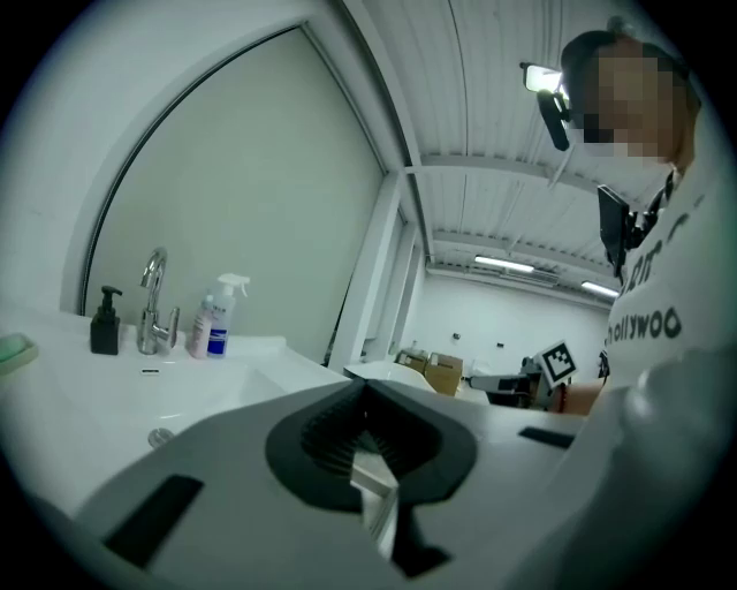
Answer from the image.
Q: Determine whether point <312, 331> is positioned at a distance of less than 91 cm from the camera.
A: no
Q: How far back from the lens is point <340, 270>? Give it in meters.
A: about 1.385 m
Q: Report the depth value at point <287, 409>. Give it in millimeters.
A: about 65 mm
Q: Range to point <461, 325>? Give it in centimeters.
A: about 364.2 cm
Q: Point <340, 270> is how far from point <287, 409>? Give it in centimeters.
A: about 135.5 cm
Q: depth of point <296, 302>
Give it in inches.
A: about 40.6 in
